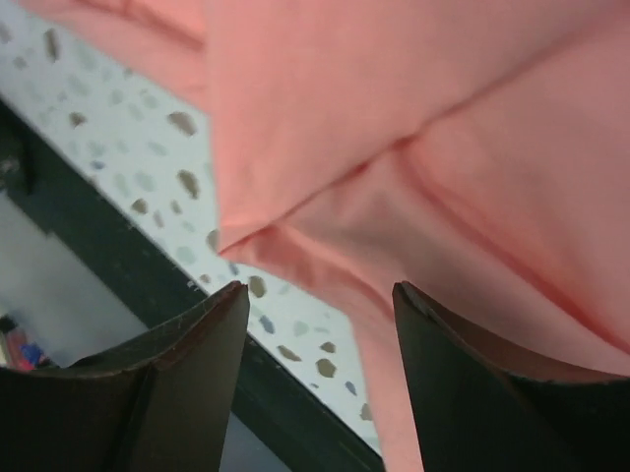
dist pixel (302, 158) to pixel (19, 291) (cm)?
56.9
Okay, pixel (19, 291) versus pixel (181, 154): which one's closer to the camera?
pixel (181, 154)
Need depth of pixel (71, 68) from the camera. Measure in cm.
24.6
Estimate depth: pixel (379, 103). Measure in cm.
13.5
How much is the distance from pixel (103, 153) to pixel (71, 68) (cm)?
5.6
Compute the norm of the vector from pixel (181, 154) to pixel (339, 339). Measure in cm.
14.6
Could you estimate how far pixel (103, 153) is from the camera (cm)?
27.4
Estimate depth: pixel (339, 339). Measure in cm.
23.5
